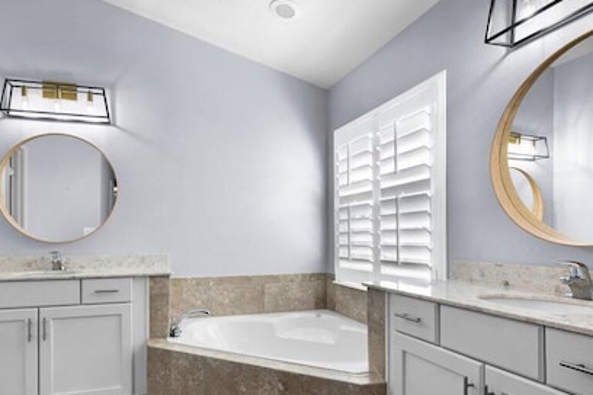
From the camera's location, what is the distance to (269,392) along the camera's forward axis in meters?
1.92

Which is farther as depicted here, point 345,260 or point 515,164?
point 345,260

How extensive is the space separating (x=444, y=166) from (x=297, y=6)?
4.10ft

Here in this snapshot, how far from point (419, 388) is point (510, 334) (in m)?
0.50

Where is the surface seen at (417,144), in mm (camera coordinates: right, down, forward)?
(651, -281, 2449)

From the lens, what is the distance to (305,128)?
3.46 m

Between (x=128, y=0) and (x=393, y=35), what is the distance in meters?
1.76

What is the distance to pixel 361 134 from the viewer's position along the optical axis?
302 cm

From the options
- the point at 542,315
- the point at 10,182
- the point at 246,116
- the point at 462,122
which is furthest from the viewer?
the point at 246,116

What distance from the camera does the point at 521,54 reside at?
195 cm

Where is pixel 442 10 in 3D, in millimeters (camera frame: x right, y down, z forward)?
(742, -960, 2395)

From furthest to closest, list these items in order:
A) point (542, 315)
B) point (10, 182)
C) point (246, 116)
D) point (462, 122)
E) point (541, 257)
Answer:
point (246, 116) → point (10, 182) → point (462, 122) → point (541, 257) → point (542, 315)

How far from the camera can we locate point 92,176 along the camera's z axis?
2.78m

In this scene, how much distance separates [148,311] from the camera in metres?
2.39

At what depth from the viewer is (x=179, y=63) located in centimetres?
310

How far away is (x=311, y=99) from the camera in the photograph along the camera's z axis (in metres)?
3.50

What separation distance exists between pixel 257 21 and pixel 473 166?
1.61 metres

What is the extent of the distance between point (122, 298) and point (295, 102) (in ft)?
6.53

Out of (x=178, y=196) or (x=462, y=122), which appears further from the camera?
(x=178, y=196)

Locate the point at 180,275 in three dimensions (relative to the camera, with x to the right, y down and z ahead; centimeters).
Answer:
(-84, 56, 295)

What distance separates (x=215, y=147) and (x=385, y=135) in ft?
3.98

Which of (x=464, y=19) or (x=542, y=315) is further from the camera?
(x=464, y=19)

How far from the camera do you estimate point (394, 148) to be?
8.68ft
